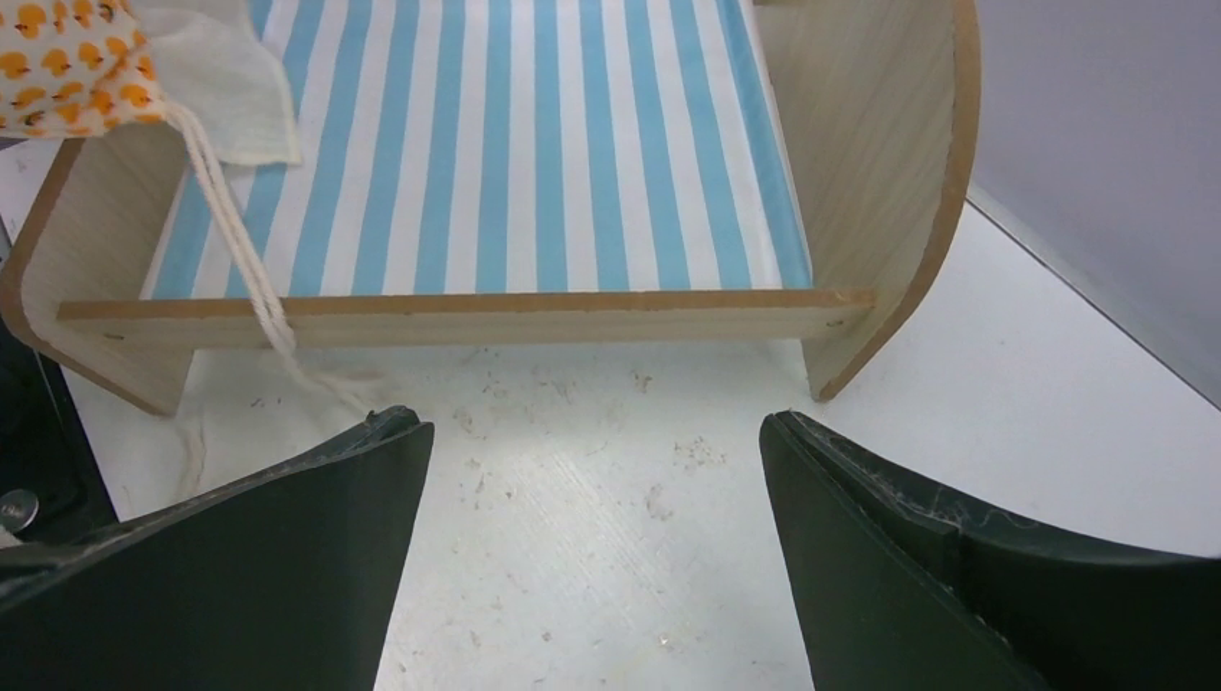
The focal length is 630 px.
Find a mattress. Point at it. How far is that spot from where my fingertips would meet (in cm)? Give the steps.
Where the fingertips would meet: pixel (592, 421), depth ~ 14.9 cm
Mattress: pixel (544, 144), depth ~ 47.3 cm
Ahead = object depth - fingertip depth = 47.3 - 14.9 = 32.4 cm
Right of the fingertips ~ -4.3 cm
Down from the fingertips ~ -17.0 cm
Total distance = sqrt(ahead**2 + right**2 + down**2) = sqrt(32.4**2 + (-4.3)**2 + (-17.0)**2) = 36.8 cm
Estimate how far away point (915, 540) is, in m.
0.079
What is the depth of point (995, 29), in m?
0.504
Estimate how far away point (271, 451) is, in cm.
44.3
